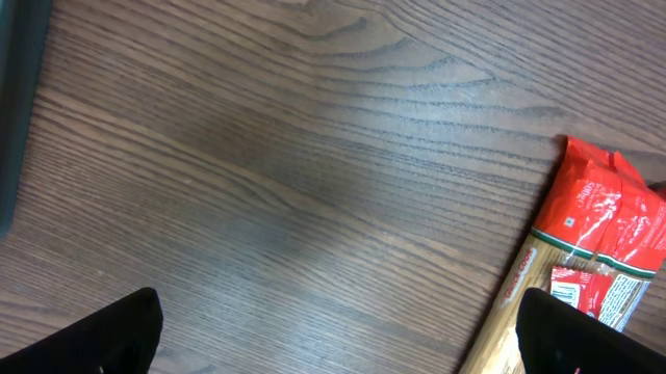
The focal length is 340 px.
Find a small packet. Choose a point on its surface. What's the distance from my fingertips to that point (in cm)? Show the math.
Where the fingertips would meet: pixel (330, 307), depth ≈ 9.5 cm
Small packet: pixel (579, 287), depth ≈ 21.3 cm
Forward = object depth - fingertip depth = 21.3 - 9.5 = 11.8 cm
Right of the fingertips ≈ 15.7 cm
Down from the fingertips ≈ 3.0 cm
Straight-line distance = √(forward² + right² + down²) = √(11.8² + 15.7² + 3.0²) = 19.9 cm
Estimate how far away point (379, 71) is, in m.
0.222
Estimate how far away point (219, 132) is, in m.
0.231
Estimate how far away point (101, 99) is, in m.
0.226
